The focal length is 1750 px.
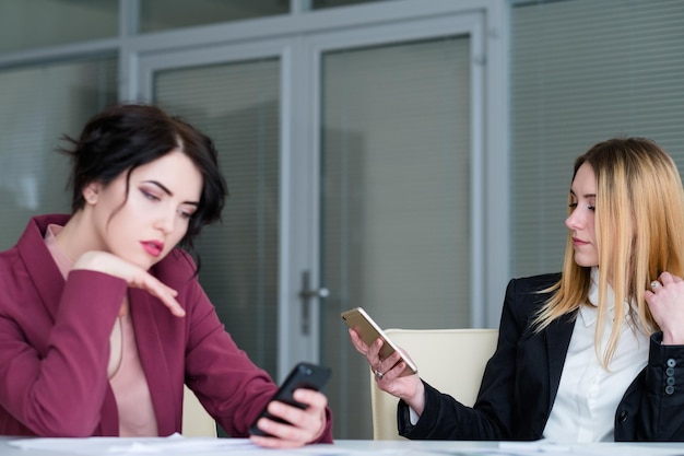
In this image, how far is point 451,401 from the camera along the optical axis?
12.9 ft

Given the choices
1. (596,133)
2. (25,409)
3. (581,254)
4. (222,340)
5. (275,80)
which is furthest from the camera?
(275,80)

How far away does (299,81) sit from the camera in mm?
7785

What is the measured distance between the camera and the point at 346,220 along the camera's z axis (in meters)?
7.61

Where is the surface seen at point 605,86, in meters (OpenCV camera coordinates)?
(1.00, -0.54, 6.68)

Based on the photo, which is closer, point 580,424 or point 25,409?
point 25,409

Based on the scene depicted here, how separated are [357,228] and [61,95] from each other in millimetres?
2101

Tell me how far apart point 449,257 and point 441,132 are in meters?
0.52

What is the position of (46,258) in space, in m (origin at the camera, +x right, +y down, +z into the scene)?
(-0.50, 0.05, 2.96)

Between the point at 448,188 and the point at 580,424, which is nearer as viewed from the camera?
the point at 580,424

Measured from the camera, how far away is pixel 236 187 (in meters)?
8.07

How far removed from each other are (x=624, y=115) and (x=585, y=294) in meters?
2.52

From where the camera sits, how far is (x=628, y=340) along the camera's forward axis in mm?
3972

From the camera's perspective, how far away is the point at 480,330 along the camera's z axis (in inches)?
165

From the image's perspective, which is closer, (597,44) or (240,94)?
(597,44)

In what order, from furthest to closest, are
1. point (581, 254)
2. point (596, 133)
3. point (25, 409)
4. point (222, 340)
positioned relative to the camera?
point (596, 133) → point (581, 254) → point (222, 340) → point (25, 409)

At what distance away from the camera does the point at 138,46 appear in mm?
8430

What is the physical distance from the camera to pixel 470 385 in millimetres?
4110

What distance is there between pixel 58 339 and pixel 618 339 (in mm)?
1662

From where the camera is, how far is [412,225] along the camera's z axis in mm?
7331

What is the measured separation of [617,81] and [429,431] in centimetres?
312

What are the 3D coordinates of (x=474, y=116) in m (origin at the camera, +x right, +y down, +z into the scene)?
(0.53, -0.45, 7.02)

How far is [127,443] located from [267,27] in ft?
17.6
